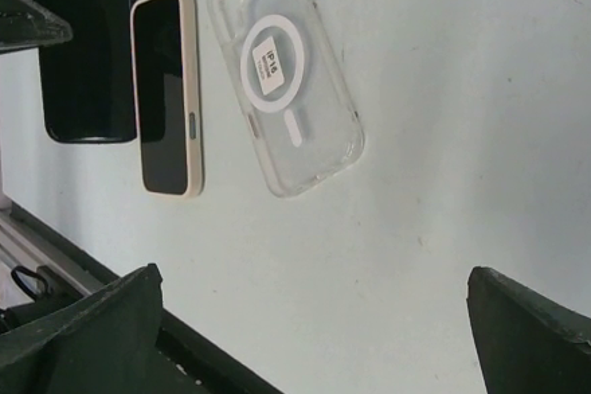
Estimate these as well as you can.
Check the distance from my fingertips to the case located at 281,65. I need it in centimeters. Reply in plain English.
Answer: Something like 19.0cm.
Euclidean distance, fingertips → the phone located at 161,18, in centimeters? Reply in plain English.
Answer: The phone located at 161,18 is 30.5cm away.
